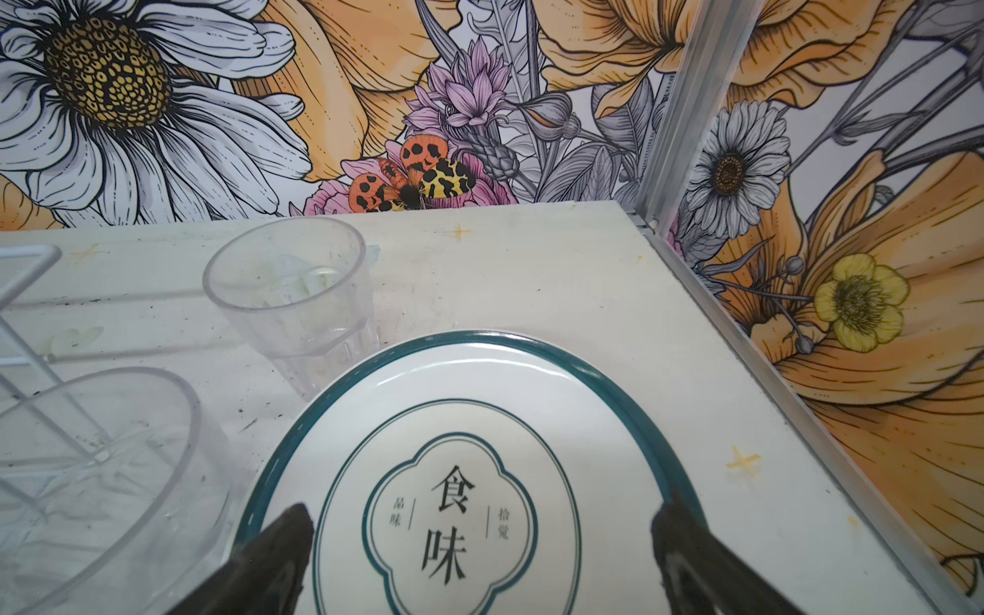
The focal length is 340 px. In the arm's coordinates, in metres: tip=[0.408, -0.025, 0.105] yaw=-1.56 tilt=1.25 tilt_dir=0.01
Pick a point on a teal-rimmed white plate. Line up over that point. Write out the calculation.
Teal-rimmed white plate: pixel (479, 383)
Going straight down, the gripper lands at: (478, 580)
Gap right in the image ≈ 0.001 m
Gap up in the image ≈ 0.088 m
Image right, in the arm's axes = (cos(yaw), sin(yaw)) = (cos(-1.56), sin(-1.56)) = (0.011, -1.000)
Image up, in the arm's axes = (-sin(yaw), cos(yaw)) = (1.000, 0.011)
Move = gap right × image right + gap up × image up = 0.001 × (0.011, -1.000) + 0.088 × (1.000, 0.011) = (0.088, 0.000) m
New position = tip + move = (0.408, -0.025) + (0.088, 0.000) = (0.496, -0.025) m
Distance to move = √(0.088² + 0.000²) = 0.088 m
Lined up before the move (within 0.02 m)? 0.088 ≥ 0.02, so no
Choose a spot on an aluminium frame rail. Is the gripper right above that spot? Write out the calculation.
Aluminium frame rail: pixel (791, 400)
Going straight down, the gripper lands at: (478, 580)
Gap right in the image ≈ 0.269 m
Gap up in the image ≈ 0.133 m
Image right, in the arm's axes = (cos(yaw), sin(yaw)) = (cos(-1.56), sin(-1.56)) = (0.011, -1.000)
Image up, in the arm's axes = (-sin(yaw), cos(yaw)) = (1.000, 0.011)
Move = gap right × image right + gap up × image up = 0.269 × (0.011, -1.000) + 0.133 × (1.000, 0.011) = (0.136, -0.268) m
New position = tip + move = (0.408, -0.025) + (0.136, -0.268) = (0.544, -0.293) m
Distance to move = √(0.136² + (-0.268)²) = 0.301 m
Lined up (within 0.02 m)? 0.301 ≥ 0.02, so no
